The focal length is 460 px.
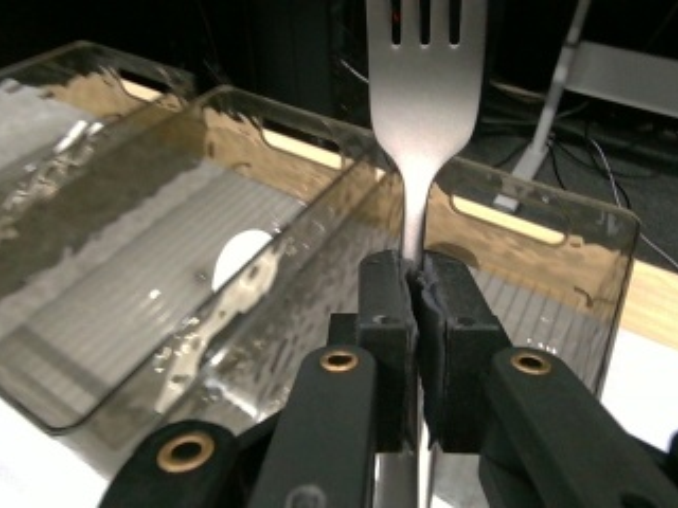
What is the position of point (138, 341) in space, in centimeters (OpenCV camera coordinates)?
(-12.9, 5.7, 30.5)

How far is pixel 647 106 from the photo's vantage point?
55.14 inches

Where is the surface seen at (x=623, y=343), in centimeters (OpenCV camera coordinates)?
(18.7, 5.9, 29.2)

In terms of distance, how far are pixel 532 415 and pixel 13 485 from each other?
0.287m

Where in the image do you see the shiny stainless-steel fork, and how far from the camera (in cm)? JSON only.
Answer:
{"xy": [426, 96], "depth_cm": 8.6}

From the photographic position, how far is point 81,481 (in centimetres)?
24.5

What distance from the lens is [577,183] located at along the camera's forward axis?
4.866 ft

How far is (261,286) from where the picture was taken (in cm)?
26.6

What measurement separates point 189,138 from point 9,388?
0.230m

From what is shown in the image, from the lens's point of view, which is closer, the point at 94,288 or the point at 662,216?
the point at 94,288

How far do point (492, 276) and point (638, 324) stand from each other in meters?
0.112

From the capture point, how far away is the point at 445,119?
0.283 ft

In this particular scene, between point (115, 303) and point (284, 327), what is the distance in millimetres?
144

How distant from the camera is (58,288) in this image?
0.338 metres

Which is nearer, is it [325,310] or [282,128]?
[325,310]

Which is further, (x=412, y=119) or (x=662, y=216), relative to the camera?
(x=662, y=216)

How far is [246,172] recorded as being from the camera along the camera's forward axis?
42.7cm

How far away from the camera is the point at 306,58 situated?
138.1 cm
